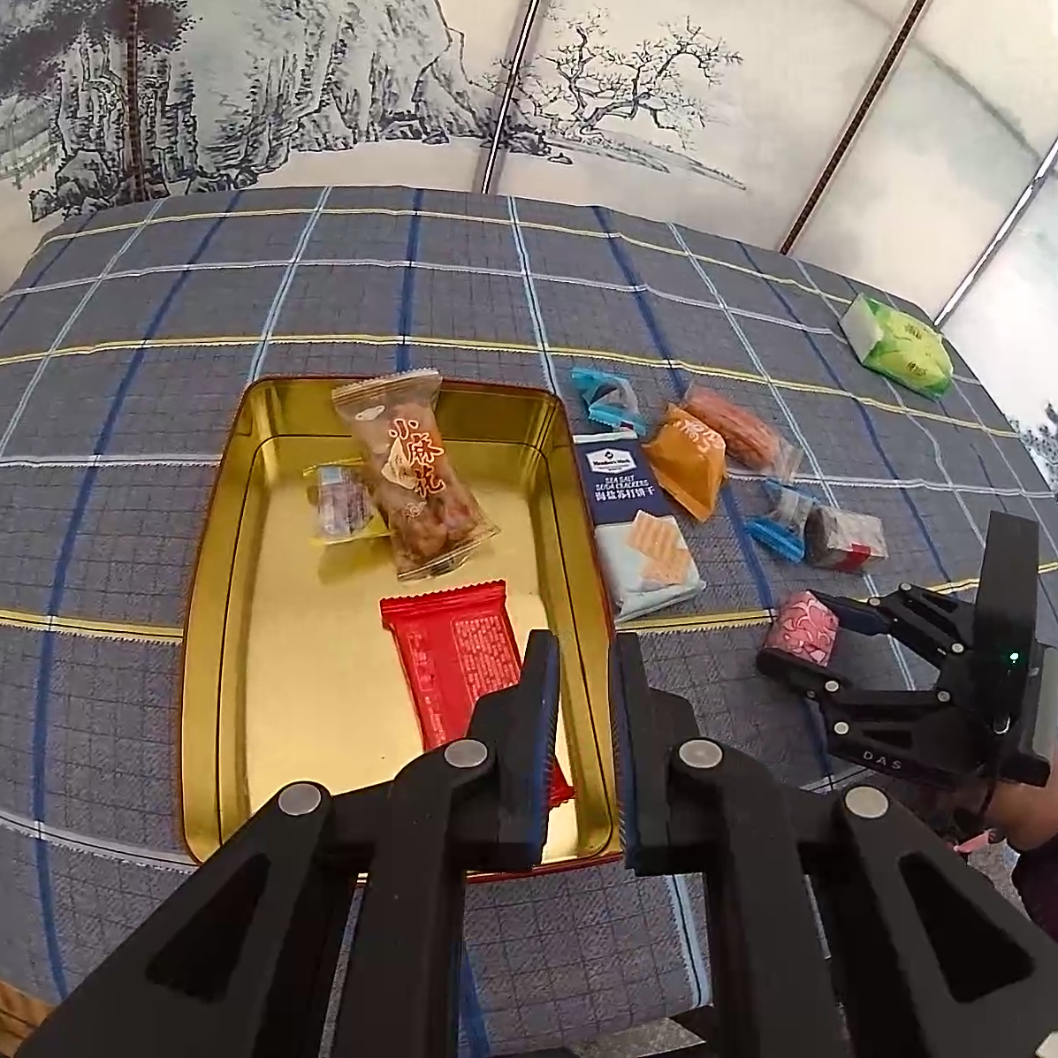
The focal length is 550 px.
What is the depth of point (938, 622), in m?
0.271
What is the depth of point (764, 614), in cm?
31.1
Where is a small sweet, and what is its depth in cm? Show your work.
Location: (686, 449)
Endpoints: (651, 439), (721, 485)
Size in the image = √((721 − 651)² + (485 − 439)²) = 84 px
Real size ≈ 5.2 cm
Depth = focal length × real size / size in the image = 550 × 5.2 / 84 = 34.0 cm
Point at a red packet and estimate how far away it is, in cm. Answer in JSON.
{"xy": [455, 636], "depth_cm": 23.6}
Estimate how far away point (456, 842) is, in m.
0.061
